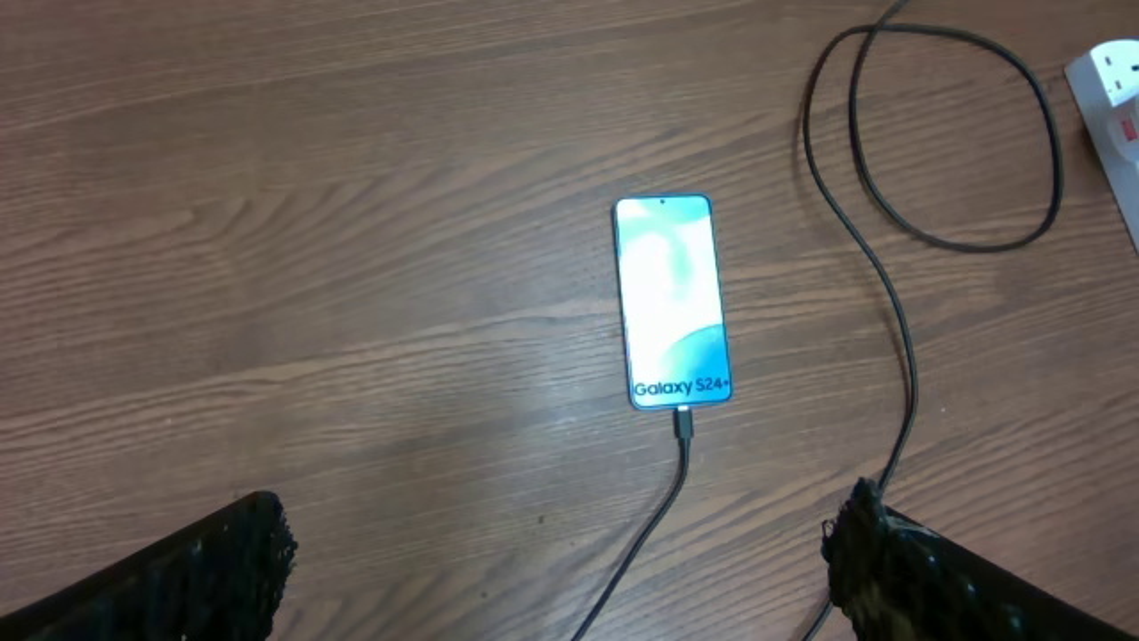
In pixel coordinates where y counts downward from the top row, which of the white adapter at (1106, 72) or the phone has the smaller y value?
The white adapter
If this photo were mirrored horizontally, would the phone appear to the left or right of the white adapter?
Right
Counting the phone and the white adapter, how many lie further right in the image than the white adapter: one or none?
None
Going from the top of the image toward the bottom, which do you get to later: the white adapter or the phone?
The phone
